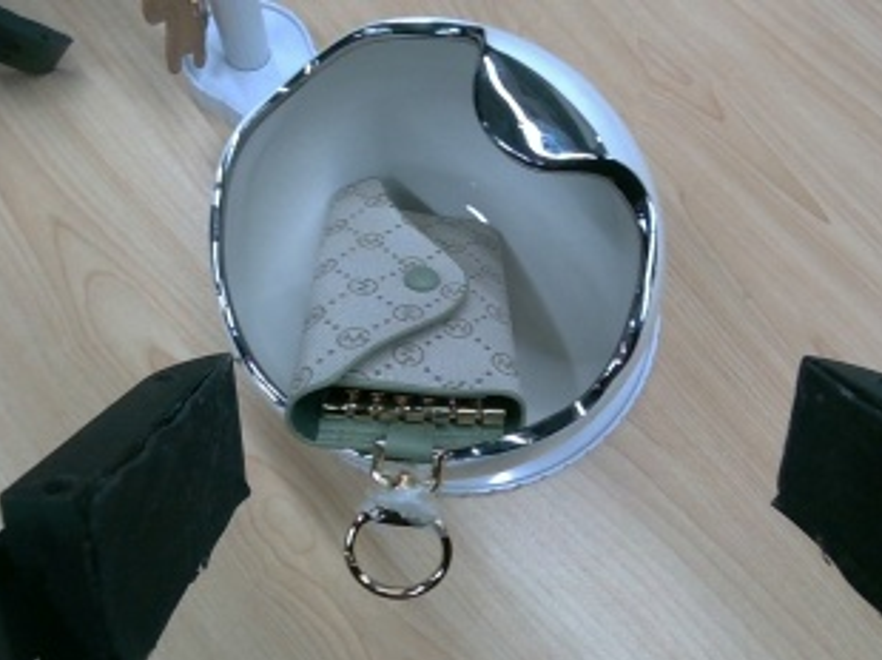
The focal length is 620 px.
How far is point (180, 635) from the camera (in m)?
0.216
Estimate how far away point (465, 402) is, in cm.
16.6
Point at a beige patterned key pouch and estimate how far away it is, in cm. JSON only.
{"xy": [405, 388], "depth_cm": 16.1}
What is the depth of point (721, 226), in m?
0.291
